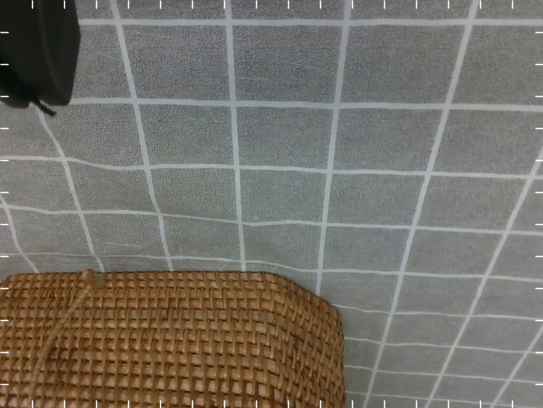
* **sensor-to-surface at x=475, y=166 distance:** 25.9cm
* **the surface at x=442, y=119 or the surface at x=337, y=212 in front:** The surface at x=442, y=119
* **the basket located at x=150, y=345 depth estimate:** 29.7cm
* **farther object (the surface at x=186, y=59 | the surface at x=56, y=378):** The surface at x=56, y=378
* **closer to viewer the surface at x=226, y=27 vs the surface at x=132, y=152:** The surface at x=226, y=27
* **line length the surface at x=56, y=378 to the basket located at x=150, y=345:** 5.6cm
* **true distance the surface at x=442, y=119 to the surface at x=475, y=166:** 3.5cm
